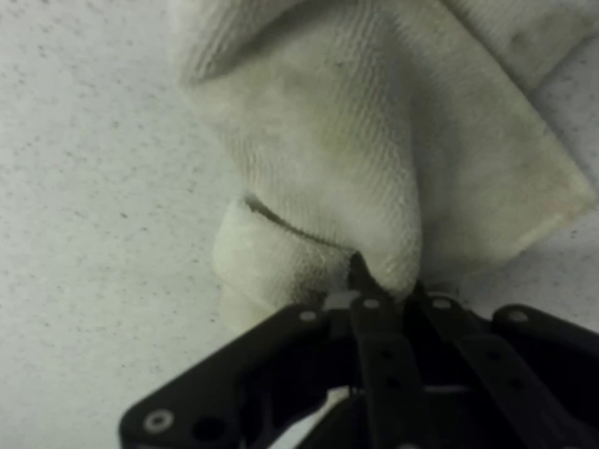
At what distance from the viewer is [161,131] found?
0.165 m

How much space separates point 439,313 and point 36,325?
0.210m

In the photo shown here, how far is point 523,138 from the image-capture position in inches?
6.15

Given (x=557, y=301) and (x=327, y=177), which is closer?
(x=327, y=177)

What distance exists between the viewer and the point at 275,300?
0.172 metres

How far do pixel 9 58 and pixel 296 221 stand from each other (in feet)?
0.365

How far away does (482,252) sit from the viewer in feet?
0.608

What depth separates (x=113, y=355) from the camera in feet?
0.813

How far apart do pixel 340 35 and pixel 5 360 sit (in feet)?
0.835

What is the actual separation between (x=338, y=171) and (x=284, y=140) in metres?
0.020

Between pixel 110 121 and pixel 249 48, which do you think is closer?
pixel 249 48

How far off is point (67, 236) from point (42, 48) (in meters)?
0.081

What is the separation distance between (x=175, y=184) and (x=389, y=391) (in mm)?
122

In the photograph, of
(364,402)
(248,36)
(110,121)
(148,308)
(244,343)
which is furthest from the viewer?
(148,308)

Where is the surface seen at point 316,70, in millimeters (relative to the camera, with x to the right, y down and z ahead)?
(5, -46, 137)

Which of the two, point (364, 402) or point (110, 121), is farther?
point (110, 121)

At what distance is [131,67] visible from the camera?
15.1 cm

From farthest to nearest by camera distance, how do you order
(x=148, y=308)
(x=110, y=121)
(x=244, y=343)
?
1. (x=148, y=308)
2. (x=110, y=121)
3. (x=244, y=343)

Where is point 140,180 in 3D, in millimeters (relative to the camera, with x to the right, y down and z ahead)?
(-62, -17, 178)

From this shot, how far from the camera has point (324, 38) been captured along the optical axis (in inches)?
5.27

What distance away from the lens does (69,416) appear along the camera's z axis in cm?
29.2

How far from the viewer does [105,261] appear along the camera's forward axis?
8.07 inches

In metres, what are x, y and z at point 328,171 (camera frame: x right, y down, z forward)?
(0.009, -0.017, 0.146)
